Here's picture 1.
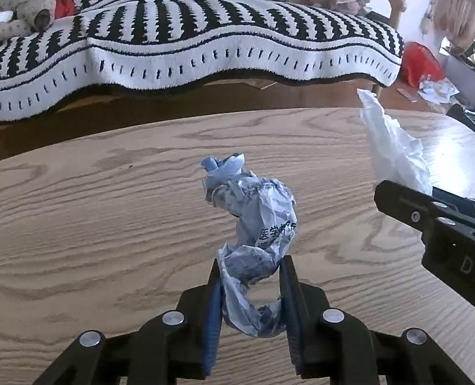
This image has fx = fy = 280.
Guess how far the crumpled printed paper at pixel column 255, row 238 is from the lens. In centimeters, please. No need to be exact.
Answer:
Approx. 12 cm
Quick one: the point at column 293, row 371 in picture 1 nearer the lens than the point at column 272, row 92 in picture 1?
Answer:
Yes
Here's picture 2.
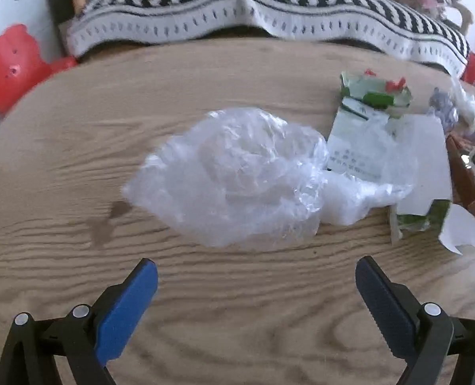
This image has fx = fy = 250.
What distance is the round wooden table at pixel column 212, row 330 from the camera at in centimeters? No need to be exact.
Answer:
Approx. 12 cm
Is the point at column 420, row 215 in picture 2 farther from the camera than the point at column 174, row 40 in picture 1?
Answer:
No
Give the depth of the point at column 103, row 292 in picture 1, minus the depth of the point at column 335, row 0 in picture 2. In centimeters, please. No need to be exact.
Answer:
-41 cm
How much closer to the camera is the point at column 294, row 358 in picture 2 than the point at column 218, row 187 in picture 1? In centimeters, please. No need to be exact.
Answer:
4 cm
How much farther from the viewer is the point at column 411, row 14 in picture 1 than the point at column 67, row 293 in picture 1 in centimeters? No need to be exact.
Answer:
Approx. 129 cm
